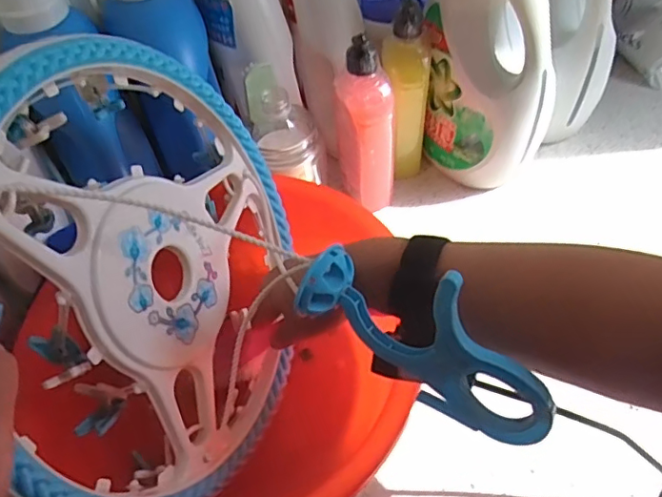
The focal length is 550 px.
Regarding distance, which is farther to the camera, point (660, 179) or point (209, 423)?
point (660, 179)

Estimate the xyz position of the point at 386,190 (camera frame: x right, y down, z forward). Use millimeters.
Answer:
(66, -70, 658)

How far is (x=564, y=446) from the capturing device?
1.576 ft

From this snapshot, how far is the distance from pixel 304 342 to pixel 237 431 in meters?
0.126

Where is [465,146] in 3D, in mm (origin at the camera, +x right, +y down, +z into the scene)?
(155, -117, 632)

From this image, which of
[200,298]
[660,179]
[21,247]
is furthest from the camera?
[660,179]

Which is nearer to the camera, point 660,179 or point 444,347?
point 444,347

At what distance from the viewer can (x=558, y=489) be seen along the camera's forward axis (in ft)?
1.556

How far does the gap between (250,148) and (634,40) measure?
1.898 ft

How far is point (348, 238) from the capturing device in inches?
20.83

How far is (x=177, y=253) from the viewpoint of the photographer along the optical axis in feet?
1.372

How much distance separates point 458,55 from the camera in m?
0.569

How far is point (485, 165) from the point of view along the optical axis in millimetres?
639

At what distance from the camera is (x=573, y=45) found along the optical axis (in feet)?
1.978

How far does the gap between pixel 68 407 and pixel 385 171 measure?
0.399 meters

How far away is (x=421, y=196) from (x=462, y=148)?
0.079 metres

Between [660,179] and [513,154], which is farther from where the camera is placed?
[660,179]

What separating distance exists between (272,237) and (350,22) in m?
0.251

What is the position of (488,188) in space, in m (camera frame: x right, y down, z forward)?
(0.192, -0.073, 0.671)

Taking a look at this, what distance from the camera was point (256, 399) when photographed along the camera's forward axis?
0.490 m

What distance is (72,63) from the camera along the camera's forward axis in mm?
339

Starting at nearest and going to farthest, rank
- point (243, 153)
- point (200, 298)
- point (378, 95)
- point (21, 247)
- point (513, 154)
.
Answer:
1. point (21, 247)
2. point (200, 298)
3. point (243, 153)
4. point (378, 95)
5. point (513, 154)

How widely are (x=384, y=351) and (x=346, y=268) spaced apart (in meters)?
0.056
